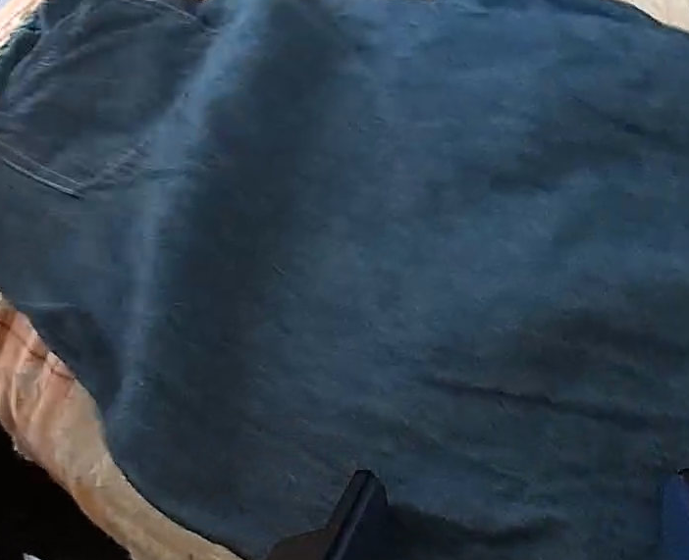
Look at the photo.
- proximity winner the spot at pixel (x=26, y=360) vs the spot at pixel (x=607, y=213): The spot at pixel (x=607, y=213).
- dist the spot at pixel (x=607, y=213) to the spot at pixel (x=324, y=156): 0.083 m.
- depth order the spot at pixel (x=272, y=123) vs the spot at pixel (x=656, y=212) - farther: The spot at pixel (x=272, y=123).
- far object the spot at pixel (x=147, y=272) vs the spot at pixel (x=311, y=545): The spot at pixel (x=147, y=272).
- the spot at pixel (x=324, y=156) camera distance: 0.178 m.
